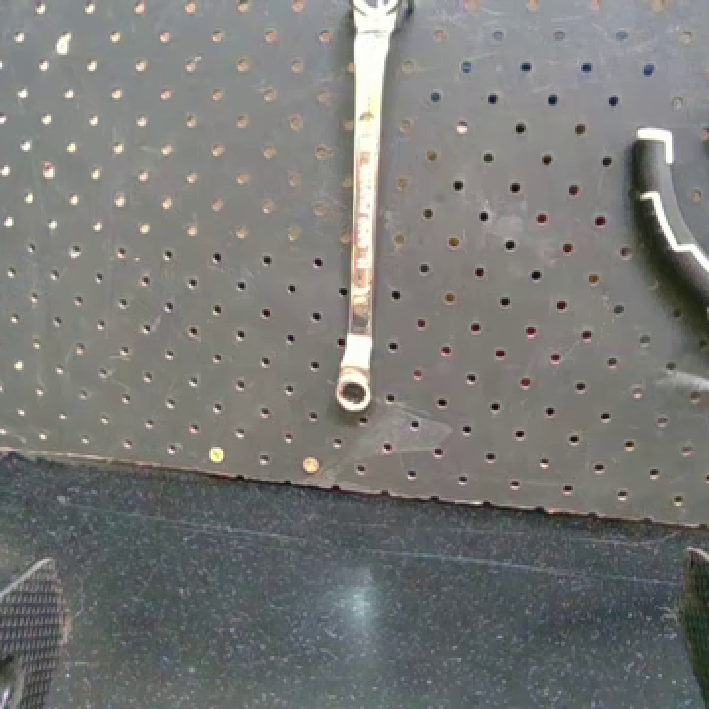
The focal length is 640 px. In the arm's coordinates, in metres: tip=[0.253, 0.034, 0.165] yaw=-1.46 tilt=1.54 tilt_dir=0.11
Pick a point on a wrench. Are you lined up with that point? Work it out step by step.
Wrench: at (365, 197)
Going straight down, the gripper lands: below the image
Gap right in the image ≈ -0.009 m
Gap up in the image ≈ 0.224 m
Image right, in the arm's axes = (cos(yaw), sin(yaw)) = (cos(-1.46), sin(-1.46)) = (0.111, -0.994)
Image up, in the arm's axes = (-sin(yaw), cos(yaw)) = (0.994, 0.111)
Move = gap right × image right + gap up × image up = -0.009 × (0.111, -0.994) + 0.224 × (0.994, 0.111) = (0.222, 0.034) m
Goal = tip + move = (0.253, 0.034) + (0.222, 0.034) = (0.475, 0.068) m
Distance to move = √(0.222² + 0.034²) = 0.225 m
Lined up (within 0.02 m)? 0.225 ≥ 0.02, so no
